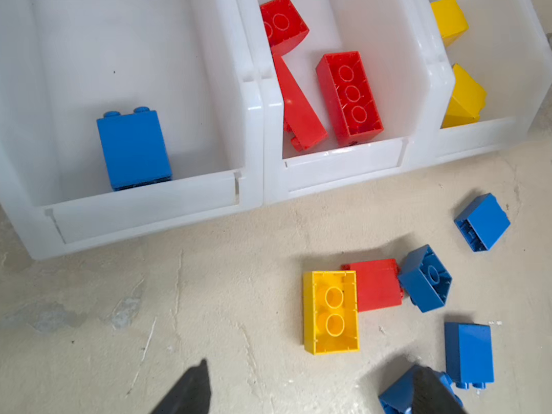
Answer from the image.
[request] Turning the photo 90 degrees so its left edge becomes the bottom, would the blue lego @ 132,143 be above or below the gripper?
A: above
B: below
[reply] B
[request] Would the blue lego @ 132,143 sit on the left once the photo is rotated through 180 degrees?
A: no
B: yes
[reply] A
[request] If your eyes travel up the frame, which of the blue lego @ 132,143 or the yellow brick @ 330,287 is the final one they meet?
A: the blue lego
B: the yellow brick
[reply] A
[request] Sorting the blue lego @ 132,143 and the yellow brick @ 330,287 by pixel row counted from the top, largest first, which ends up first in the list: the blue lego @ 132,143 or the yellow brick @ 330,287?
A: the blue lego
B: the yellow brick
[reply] B
